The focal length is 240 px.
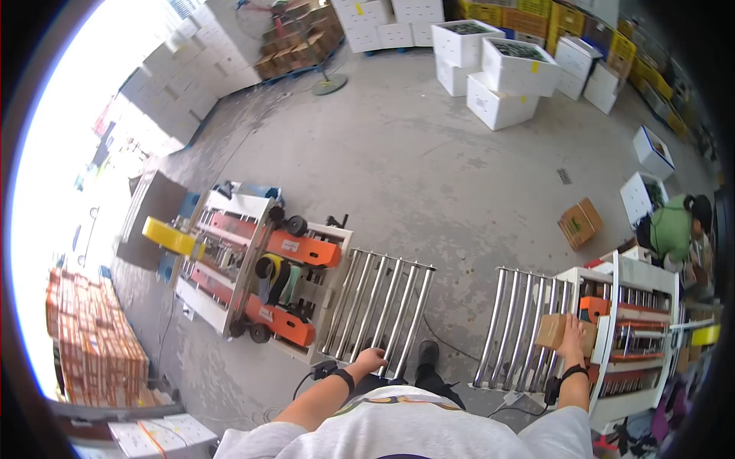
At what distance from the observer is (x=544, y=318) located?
572mm

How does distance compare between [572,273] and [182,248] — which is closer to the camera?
[182,248]

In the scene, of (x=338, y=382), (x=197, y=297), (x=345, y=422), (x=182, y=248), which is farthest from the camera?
(x=197, y=297)

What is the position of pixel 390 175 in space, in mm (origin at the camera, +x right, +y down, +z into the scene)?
(132, -468, 1556)

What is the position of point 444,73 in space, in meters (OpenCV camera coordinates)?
(0.646, -1.496, 1.599)

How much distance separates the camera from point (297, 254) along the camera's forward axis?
82.1cm

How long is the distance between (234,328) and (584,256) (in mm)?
1829

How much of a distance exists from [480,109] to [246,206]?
171.9 centimetres

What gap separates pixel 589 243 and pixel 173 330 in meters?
3.492

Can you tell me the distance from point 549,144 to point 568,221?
2.428 feet

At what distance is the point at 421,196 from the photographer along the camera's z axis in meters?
1.467

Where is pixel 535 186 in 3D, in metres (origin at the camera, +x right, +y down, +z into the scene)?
(1.105, -0.385, 1.264)

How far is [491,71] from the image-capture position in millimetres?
1133

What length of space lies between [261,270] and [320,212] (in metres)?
0.894

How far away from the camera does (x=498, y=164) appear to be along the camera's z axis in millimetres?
1362

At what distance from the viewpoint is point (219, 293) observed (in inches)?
35.88

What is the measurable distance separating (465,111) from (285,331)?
1.938 m

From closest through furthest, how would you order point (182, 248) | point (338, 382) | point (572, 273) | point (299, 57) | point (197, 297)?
point (338, 382), point (182, 248), point (572, 273), point (197, 297), point (299, 57)

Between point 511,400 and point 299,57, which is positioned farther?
point 299,57

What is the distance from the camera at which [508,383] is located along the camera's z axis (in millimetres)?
559

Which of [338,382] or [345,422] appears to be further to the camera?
[338,382]

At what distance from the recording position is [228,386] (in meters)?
1.322

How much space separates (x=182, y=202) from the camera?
1.880 meters
